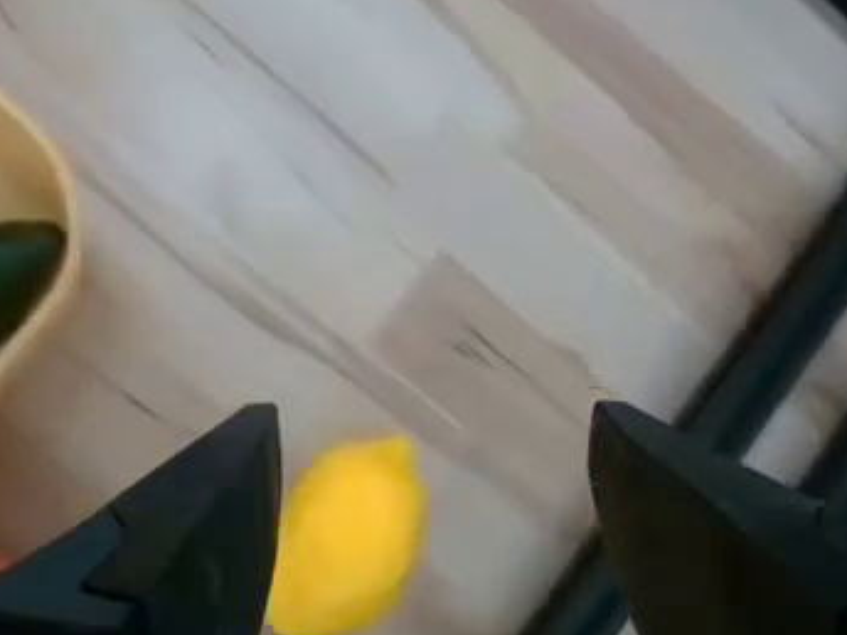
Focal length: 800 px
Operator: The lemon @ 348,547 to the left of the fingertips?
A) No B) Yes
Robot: B
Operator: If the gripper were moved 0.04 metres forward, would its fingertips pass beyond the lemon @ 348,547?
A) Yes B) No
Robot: B
